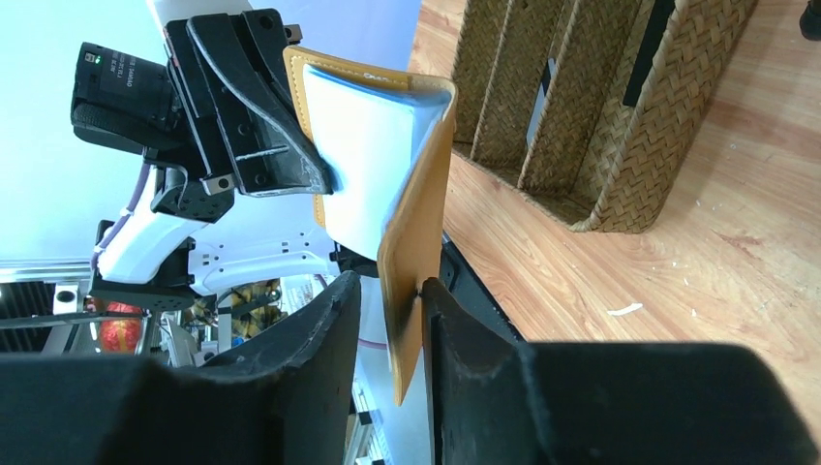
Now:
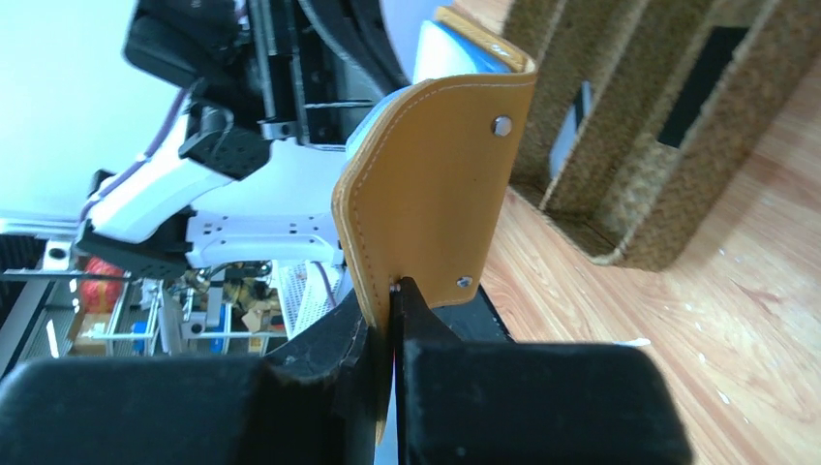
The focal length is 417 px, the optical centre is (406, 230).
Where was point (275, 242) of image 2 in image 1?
[270, 263]
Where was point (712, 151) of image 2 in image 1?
[670, 102]
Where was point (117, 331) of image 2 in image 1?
hidden
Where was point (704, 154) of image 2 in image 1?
[663, 106]
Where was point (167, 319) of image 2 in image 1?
[177, 349]
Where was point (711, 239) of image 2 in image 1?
[686, 193]
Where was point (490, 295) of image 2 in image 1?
[487, 285]
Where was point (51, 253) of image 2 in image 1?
[60, 296]
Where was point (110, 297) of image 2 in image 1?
[130, 342]
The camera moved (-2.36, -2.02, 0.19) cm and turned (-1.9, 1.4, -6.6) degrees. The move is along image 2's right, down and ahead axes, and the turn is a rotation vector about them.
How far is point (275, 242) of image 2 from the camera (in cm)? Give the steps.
Match in image 1: (270, 263)
Lens distortion: small
With the camera's turn undone = (270, 263) rotated by (1.9, -1.4, 6.6) degrees = (257, 233)
Disparity in x = 257 - 275 = -18 px
Pixels from centre = 257 - 406 = -149 px
Depth = (focal length · move right - pixels from centre · move ahead) / disparity = (417 · (-2.36) - (-149) · 0.19) / (-18) = (-984.12 - (-28.31)) / (-18) = -955.81 / (-18) = 53.1 cm
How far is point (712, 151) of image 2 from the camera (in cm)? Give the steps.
Match in image 1: (670, 102)
Lens distortion: small
With the camera's turn undone = (670, 102) rotated by (1.9, -1.4, 6.6) degrees = (672, 119)
Disparity in x = 672 - 712 = -40 px
Pixels from centre = 672 - 406 = 266 px
Depth = (focal length · move right - pixels from centre · move ahead) / disparity = (417 · (-2.36) - 266 · 0.19) / (-40) = (-984.12 - 50.54) / (-40) = -1034.66 / (-40) = 25.9 cm
